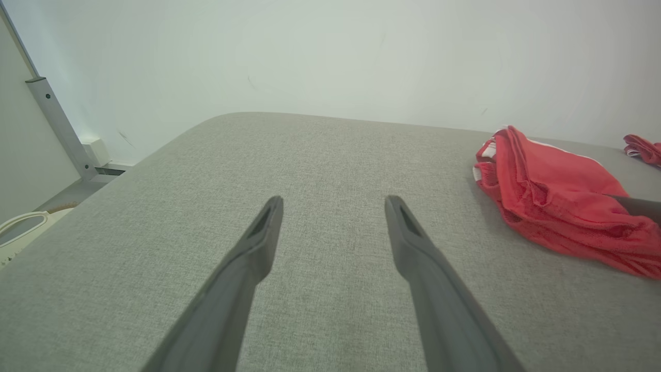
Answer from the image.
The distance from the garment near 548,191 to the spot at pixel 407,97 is 46.5 cm.
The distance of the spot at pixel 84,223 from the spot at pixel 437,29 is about 68.2 cm.
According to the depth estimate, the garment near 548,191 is 21.2 cm from the camera.
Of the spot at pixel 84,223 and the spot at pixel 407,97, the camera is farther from the spot at pixel 407,97.
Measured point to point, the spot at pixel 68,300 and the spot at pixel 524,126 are 85.7 cm apart.
